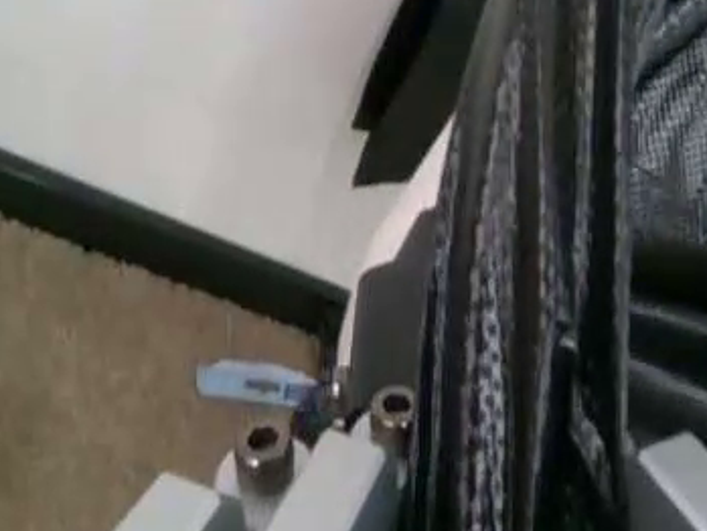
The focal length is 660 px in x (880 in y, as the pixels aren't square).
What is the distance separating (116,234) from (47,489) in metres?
0.142

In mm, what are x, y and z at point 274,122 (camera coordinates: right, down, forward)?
(-52, -72, 443)

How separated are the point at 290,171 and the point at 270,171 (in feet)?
0.047

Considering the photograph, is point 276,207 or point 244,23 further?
point 276,207

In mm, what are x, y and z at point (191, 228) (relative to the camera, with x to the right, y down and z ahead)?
(-122, -21, 508)

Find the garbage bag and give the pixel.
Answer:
(535,373)

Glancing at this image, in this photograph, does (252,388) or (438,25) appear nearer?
(438,25)

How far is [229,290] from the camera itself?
536 mm

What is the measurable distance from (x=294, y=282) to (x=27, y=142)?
0.665 ft

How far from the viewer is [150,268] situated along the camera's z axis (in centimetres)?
52.3

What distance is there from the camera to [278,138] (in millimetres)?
453

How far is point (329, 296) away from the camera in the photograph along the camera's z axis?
538 mm

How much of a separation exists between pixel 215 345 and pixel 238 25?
0.681 ft

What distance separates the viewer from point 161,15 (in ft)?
1.275

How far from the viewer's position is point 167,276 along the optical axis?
52.6cm

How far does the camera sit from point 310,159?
0.466 metres

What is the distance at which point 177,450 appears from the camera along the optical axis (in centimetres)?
48.5
